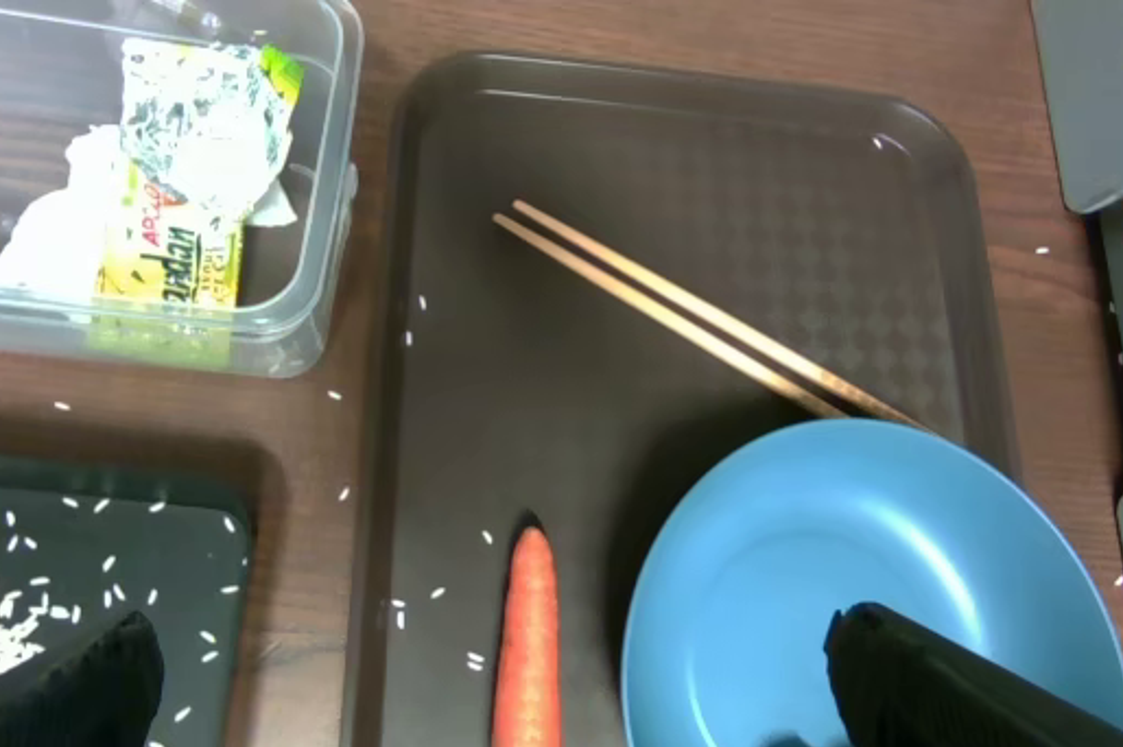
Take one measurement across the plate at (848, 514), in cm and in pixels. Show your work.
Physical span ≈ 18.4 cm
Edge pixels: (629, 628), (1078, 560)
Span in pixels = sqrt((1078 - 629)^2 + (628 - 560)^2) = 454 px
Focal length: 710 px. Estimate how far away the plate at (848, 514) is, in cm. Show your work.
Distance from the camera = focal length * physical span / span in pixels = 710 * 18.4 / 454 = 28.8 cm
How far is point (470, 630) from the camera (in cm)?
29.4
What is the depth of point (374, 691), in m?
0.284
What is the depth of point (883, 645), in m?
0.084
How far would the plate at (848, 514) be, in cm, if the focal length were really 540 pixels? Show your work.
Distance from the camera = focal length * physical span / span in pixels = 540 * 18.4 / 454 = 21.9 cm
